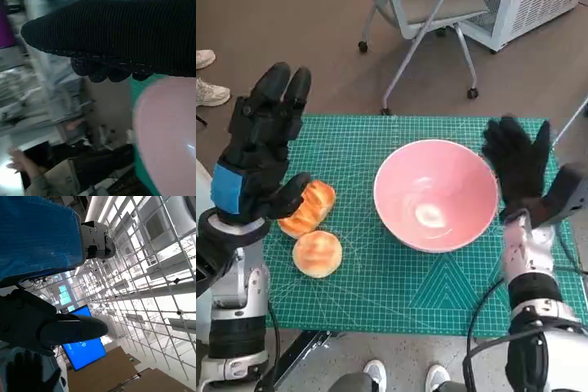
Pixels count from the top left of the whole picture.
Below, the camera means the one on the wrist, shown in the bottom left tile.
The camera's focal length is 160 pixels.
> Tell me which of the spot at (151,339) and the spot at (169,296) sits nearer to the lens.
spot at (169,296)
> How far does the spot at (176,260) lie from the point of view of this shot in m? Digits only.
2.93
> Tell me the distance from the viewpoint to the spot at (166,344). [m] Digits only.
4.06
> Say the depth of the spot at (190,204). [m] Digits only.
2.40
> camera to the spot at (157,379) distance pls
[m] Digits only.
3.45
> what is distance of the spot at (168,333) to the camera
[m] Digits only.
3.92
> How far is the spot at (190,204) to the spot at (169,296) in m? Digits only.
1.77
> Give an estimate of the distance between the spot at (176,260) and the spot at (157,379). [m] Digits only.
2.48
